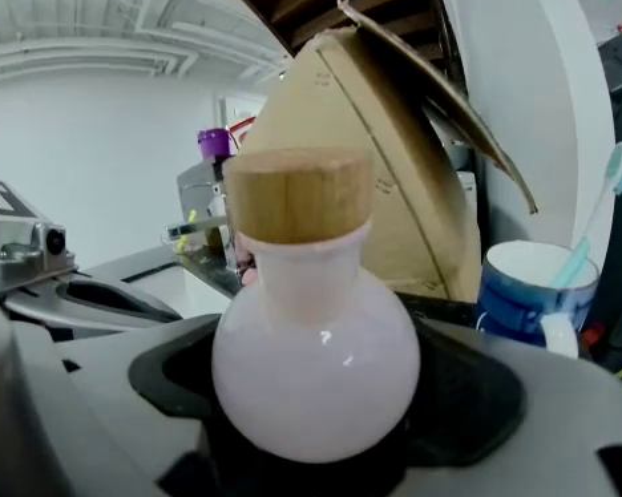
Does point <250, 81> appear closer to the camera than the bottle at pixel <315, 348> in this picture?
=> no
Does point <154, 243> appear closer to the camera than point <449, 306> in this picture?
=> no
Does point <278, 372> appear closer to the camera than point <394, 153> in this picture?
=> yes
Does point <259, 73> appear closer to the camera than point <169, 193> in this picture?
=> no
